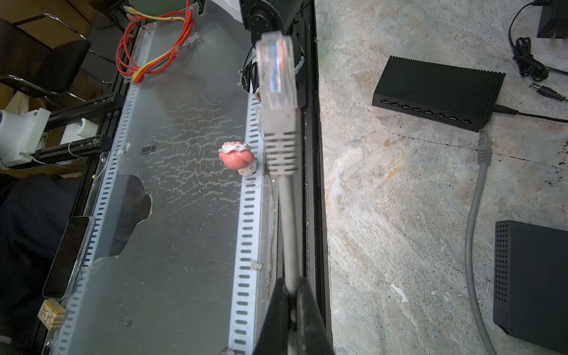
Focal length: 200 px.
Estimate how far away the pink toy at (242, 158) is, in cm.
31.0
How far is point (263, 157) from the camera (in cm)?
34.8
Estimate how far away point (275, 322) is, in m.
0.067
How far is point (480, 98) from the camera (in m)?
0.248
